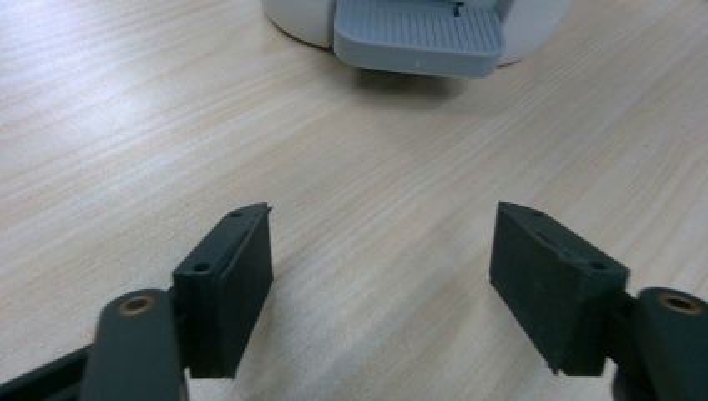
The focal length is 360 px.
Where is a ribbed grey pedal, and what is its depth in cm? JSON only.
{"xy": [416, 37], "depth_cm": 14.1}
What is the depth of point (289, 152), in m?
0.142
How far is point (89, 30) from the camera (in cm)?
17.2
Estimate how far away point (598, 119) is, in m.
0.171
